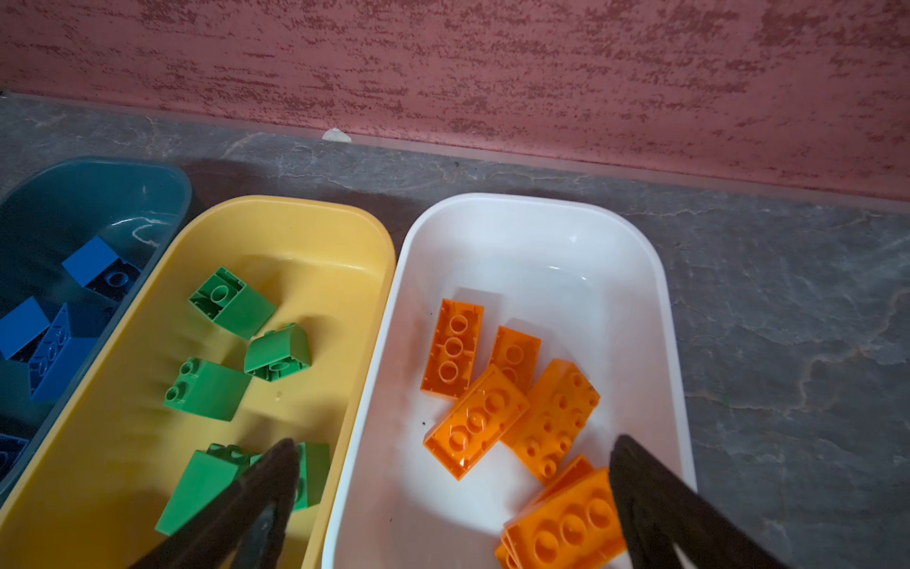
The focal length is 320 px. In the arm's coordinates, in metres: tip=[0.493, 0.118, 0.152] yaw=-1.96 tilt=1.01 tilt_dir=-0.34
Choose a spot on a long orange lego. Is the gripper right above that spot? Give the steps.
Long orange lego: at (491, 406)
Going straight down, the gripper lands at: (462, 469)
Error right in the image ~ 0.019 m
Error up in the image ~ 0.032 m
Image right, in the arm's axes = (cos(yaw), sin(yaw)) = (cos(-1.96), sin(-1.96)) = (-0.379, -0.925)
Image up, in the arm's axes = (-sin(yaw), cos(yaw)) = (0.925, -0.379)
Move = error right * image right + error up * image up = 0.019 * (-0.379, -0.925) + 0.032 * (0.925, -0.379) = (0.022, -0.030) m
Target = tip + move = (0.493, 0.118) + (0.022, -0.030) = (0.515, 0.088) m
Distance to move = sqrt(0.022**2 + (-0.030)**2) = 0.037 m
Lined up (within 0.02 m)? 0.037 >= 0.02, so no
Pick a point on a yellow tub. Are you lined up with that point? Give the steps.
Yellow tub: at (311, 252)
Going straight down, the gripper lands at: (462, 469)
Error right in the image ~ -0.126 m
Error up in the image ~ 0.155 m
Image right, in the arm's axes = (cos(yaw), sin(yaw)) = (cos(-1.96), sin(-1.96)) = (-0.379, -0.925)
Image up, in the arm's axes = (-sin(yaw), cos(yaw)) = (0.925, -0.379)
Move = error right * image right + error up * image up = -0.126 * (-0.379, -0.925) + 0.155 * (0.925, -0.379) = (0.191, 0.058) m
Target = tip + move = (0.493, 0.118) + (0.191, 0.058) = (0.684, 0.176) m
Distance to move = sqrt(0.191**2 + 0.058**2) = 0.200 m
Lined up (within 0.02 m)? 0.200 >= 0.02, so no
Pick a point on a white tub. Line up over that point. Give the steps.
White tub: at (557, 265)
Going straight down, the gripper lands at: (462, 469)
Error right in the image ~ 0.081 m
Error up in the image ~ 0.134 m
Image right, in the arm's axes = (cos(yaw), sin(yaw)) = (cos(-1.96), sin(-1.96)) = (-0.379, -0.925)
Image up, in the arm's axes = (-sin(yaw), cos(yaw)) = (0.925, -0.379)
Move = error right * image right + error up * image up = 0.081 * (-0.379, -0.925) + 0.134 * (0.925, -0.379) = (0.093, -0.126) m
Target = tip + move = (0.493, 0.118) + (0.093, -0.126) = (0.586, -0.008) m
Distance to move = sqrt(0.093**2 + (-0.126)**2) = 0.157 m
Lined up to begin with (within 0.02 m)? 0.157 >= 0.02, so no
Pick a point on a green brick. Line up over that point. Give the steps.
Green brick: at (225, 299)
Going straight down, the gripper lands at: (462, 469)
Error right in the image ~ -0.167 m
Error up in the image ~ 0.101 m
Image right, in the arm's axes = (cos(yaw), sin(yaw)) = (cos(-1.96), sin(-1.96)) = (-0.379, -0.925)
Image up, in the arm's axes = (-sin(yaw), cos(yaw)) = (0.925, -0.379)
Move = error right * image right + error up * image up = -0.167 * (-0.379, -0.925) + 0.101 * (0.925, -0.379) = (0.157, 0.116) m
Target = tip + move = (0.493, 0.118) + (0.157, 0.116) = (0.650, 0.234) m
Distance to move = sqrt(0.157**2 + 0.116**2) = 0.195 m
Lined up to begin with (within 0.02 m)? 0.195 >= 0.02, so no
